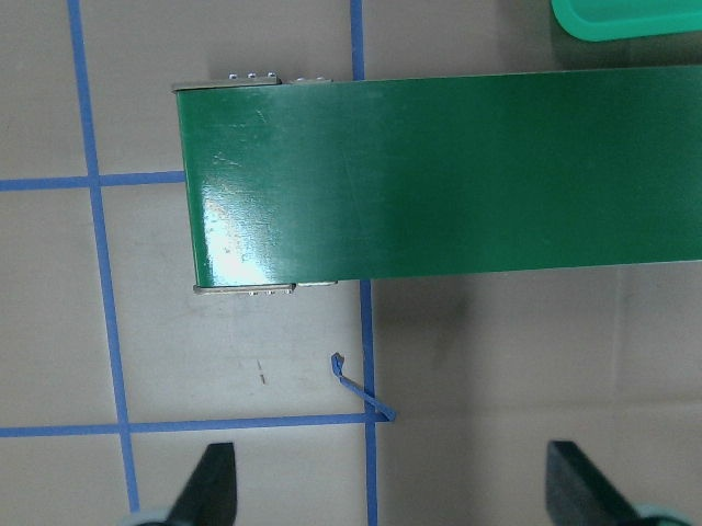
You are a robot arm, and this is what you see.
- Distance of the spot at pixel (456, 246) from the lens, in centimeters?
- 39.6 cm or so.
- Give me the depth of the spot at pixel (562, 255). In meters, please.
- It's roughly 0.398 m from the lens.
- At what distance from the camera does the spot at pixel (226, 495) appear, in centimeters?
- About 13.5 cm.
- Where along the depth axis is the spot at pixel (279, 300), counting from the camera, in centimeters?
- Looks like 47.5 cm.
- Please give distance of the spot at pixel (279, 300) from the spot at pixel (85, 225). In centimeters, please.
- I get 18.8 cm.
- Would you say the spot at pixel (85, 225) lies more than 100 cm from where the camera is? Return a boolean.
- False
